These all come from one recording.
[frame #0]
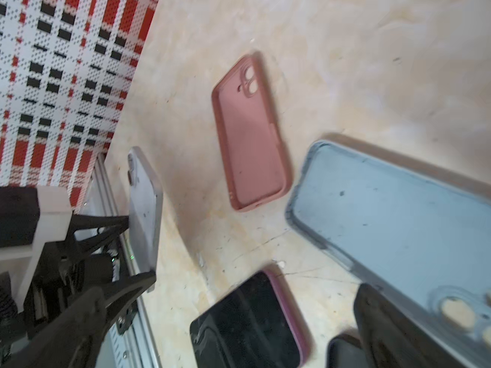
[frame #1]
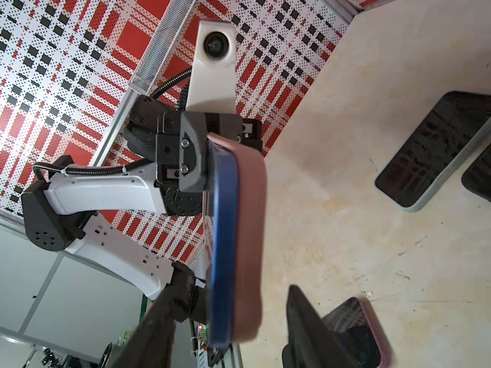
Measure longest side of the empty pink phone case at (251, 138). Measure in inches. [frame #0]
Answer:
6 inches
